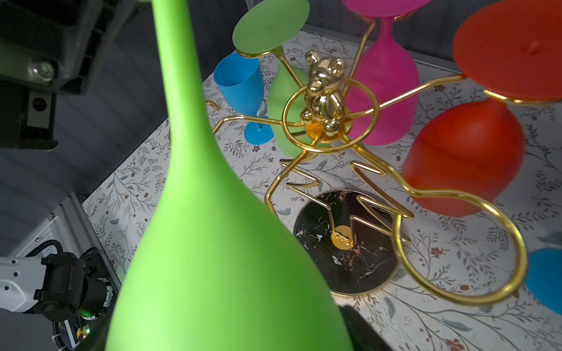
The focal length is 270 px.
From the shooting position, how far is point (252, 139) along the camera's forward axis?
582 mm

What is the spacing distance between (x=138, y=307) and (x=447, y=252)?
449 mm

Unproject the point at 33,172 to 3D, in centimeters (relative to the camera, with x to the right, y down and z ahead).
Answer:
(-58.5, -0.5, 53.9)

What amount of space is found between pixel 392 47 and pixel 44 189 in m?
0.769

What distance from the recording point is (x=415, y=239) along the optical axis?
43.5 centimetres

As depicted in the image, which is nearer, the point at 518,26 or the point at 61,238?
the point at 518,26

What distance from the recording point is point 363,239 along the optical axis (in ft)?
1.401

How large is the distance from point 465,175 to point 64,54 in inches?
11.19

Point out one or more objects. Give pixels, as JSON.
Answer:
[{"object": "pink glass", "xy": [388, 72]}, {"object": "red glass", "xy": [462, 154]}]

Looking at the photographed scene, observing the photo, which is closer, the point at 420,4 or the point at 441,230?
the point at 420,4

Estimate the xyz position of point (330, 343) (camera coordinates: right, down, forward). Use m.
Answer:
(0.011, 0.037, 0.067)

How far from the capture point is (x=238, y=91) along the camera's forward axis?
0.448m

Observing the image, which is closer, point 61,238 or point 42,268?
point 42,268

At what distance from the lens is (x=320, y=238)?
440 mm

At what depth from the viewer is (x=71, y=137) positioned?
1.864 ft

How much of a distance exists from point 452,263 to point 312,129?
32.3cm

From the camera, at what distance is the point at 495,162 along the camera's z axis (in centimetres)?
24.1

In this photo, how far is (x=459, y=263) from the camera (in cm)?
41.2
